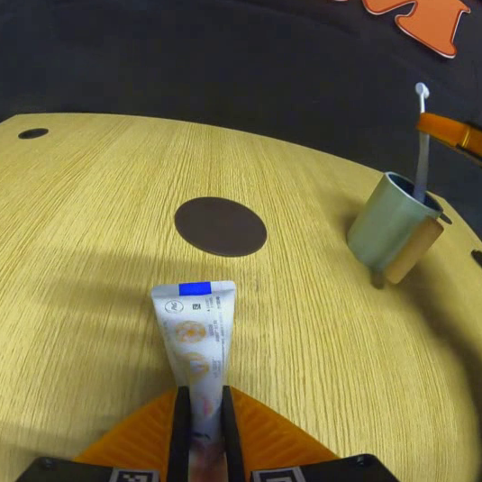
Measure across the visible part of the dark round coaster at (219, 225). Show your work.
Actual size ≈ 9.7 cm
Opposite edges: (174, 215), (266, 238)
Apparent size = √((266 - 174)² + (238 - 215)²) = 95 px
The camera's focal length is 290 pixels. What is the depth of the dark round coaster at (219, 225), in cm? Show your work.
Depth = focal length × actual size / apparent size = 290 × 9.7 / 95 = 29.6 cm
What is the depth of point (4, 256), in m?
0.207
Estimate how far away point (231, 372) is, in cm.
17.5
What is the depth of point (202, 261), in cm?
24.5
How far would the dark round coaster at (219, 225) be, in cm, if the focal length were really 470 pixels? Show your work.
Depth = focal length × actual size / apparent size = 470 × 9.7 / 95 = 48.0 cm
